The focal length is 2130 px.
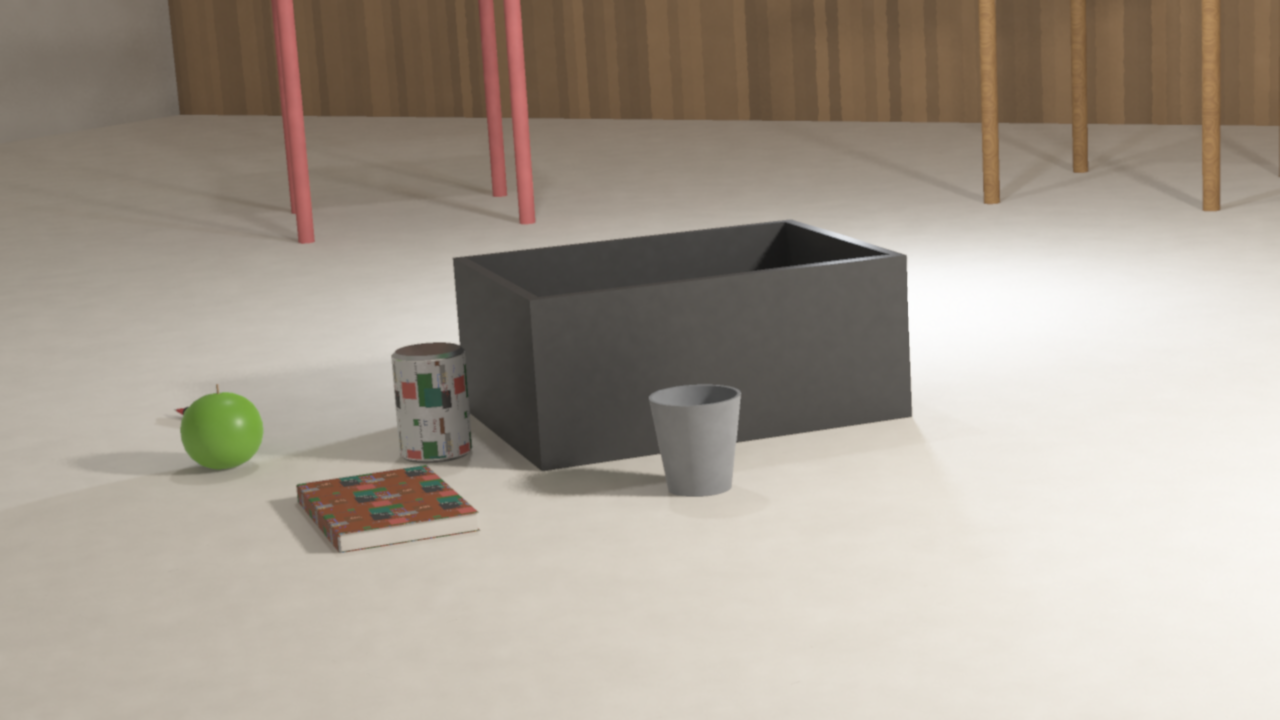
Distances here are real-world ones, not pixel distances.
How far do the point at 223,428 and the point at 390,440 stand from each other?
19.2 centimetres

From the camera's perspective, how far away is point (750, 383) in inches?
84.11

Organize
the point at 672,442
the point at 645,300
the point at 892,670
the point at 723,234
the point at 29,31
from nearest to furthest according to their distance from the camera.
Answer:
the point at 892,670 → the point at 672,442 → the point at 645,300 → the point at 723,234 → the point at 29,31

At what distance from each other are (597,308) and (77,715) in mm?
728

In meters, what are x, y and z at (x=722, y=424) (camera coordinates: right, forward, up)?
(0.075, 1.943, -0.059)

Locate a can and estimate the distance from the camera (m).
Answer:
(431, 402), 2.120 m

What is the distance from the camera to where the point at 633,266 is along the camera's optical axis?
238.0cm

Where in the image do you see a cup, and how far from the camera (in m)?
(697, 437), 1.939 m

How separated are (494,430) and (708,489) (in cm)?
35.8

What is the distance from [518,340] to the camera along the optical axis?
210.2 centimetres

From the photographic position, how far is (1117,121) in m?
4.594

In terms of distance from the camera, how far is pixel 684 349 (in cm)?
210.6

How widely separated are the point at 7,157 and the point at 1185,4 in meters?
2.851

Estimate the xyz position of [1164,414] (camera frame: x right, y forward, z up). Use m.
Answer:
(0.529, 2.153, -0.055)

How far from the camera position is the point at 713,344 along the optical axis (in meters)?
2.115

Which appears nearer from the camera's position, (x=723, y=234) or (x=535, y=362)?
(x=535, y=362)

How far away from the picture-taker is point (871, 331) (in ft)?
7.120

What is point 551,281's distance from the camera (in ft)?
7.714
